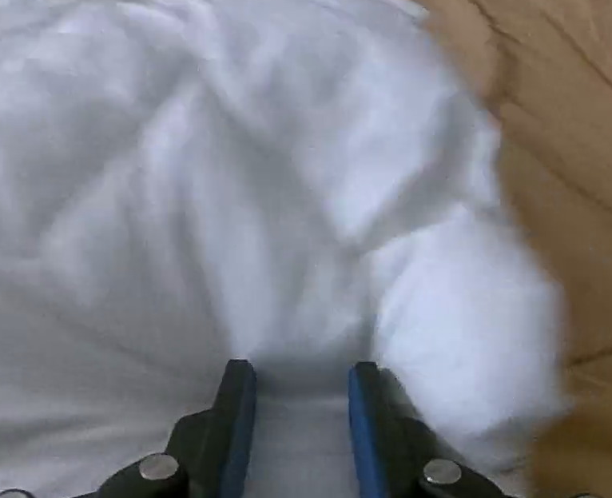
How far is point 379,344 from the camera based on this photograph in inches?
4.61

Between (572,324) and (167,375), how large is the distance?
0.540 feet

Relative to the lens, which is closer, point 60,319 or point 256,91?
point 60,319

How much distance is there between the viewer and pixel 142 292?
0.388 feet

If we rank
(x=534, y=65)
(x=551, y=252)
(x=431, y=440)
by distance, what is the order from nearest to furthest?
(x=431, y=440)
(x=551, y=252)
(x=534, y=65)

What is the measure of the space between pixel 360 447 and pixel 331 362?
0.031m

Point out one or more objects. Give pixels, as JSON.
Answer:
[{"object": "puffy white padded garment", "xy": [69, 174]}]

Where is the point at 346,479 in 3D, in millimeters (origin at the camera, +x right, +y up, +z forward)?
(9, -53, 104)

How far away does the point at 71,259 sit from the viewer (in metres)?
0.118

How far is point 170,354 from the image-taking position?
11.5cm

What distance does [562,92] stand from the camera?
29.6 centimetres

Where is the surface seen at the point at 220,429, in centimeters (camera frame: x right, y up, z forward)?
(-1.6, -3.4, 8.7)

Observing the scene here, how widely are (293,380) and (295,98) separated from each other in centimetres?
8.2

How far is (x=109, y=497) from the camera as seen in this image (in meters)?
0.066

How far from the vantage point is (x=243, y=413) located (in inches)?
3.78

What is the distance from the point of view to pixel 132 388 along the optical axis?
11.0 centimetres

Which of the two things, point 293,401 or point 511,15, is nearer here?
point 293,401

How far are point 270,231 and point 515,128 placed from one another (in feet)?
0.648
